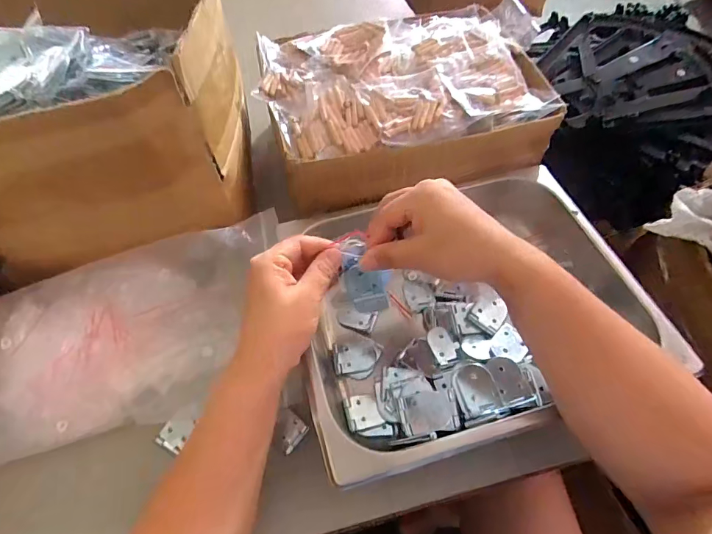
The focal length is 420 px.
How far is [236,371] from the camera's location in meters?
0.314

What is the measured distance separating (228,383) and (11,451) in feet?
0.767

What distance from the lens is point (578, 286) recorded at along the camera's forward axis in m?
0.294

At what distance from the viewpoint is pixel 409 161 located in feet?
1.452

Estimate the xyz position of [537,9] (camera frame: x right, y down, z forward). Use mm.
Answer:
(661, -944, 1533)

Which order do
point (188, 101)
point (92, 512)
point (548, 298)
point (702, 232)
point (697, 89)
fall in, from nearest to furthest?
point (548, 298), point (188, 101), point (92, 512), point (702, 232), point (697, 89)

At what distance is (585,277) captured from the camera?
0.448m

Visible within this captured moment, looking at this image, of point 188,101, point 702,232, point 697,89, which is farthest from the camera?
point 697,89

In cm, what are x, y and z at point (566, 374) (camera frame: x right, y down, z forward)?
(15.5, 7.9, 31.4)

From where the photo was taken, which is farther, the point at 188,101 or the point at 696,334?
the point at 696,334

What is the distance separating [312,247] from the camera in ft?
1.139

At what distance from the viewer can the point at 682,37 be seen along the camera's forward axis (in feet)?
2.019

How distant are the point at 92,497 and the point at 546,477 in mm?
491

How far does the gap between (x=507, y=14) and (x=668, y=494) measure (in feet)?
1.776

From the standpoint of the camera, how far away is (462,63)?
471mm

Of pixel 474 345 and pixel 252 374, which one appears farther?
pixel 474 345

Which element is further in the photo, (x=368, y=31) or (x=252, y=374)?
(x=368, y=31)

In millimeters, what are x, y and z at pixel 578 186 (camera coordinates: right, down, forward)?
(317, -115, 606)

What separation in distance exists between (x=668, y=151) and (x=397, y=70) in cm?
37.6

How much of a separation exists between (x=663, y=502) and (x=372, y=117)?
393 mm

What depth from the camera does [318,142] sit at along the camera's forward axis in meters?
0.435

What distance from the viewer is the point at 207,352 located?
41.6 cm

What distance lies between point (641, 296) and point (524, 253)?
0.181 metres
